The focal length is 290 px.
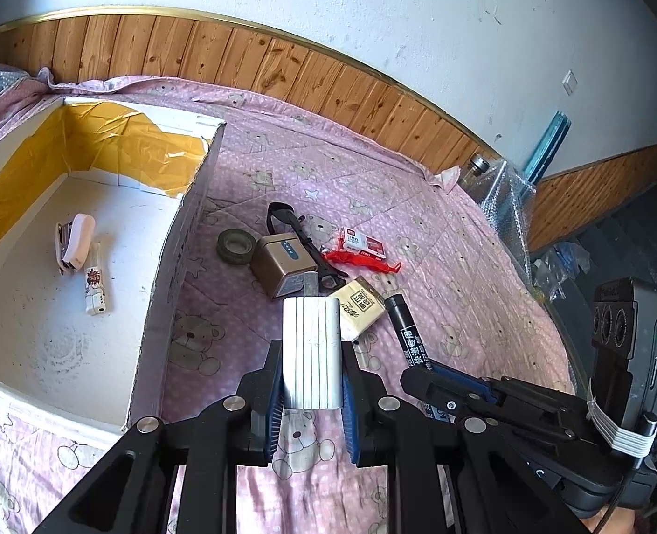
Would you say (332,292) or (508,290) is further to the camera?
(508,290)

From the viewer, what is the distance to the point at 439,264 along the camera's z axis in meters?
0.53

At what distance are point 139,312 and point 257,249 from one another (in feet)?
0.45

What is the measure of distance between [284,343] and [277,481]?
0.526 ft

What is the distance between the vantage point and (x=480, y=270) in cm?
61.5

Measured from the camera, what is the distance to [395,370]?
310 millimetres

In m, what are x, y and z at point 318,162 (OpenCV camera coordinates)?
(-0.019, -0.222, 0.581)

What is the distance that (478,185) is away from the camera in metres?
0.90

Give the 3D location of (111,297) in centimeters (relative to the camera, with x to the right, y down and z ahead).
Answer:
(-20.1, 2.8, 20.9)

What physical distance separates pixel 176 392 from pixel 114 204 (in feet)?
0.80

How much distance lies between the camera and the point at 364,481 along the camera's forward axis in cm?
20.4

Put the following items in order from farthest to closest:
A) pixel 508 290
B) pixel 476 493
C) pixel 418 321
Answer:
pixel 508 290 → pixel 418 321 → pixel 476 493

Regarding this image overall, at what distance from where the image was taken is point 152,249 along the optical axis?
266 millimetres

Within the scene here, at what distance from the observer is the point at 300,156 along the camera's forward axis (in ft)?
1.86

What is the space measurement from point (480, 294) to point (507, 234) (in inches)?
20.69

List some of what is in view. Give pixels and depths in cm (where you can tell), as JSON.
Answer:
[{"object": "white plug adapter", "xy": [311, 350], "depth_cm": 9.9}, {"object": "small tube", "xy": [95, 285], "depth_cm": 19.8}, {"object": "bubble-wrapped bottle", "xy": [492, 182], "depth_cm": 91.5}, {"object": "stapler", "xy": [77, 242], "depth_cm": 19.3}, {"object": "open cardboard box", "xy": [180, 248]}, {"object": "marker", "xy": [409, 331], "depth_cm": 17.6}]

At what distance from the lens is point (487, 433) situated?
6.2cm

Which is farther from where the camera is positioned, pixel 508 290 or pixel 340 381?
pixel 508 290
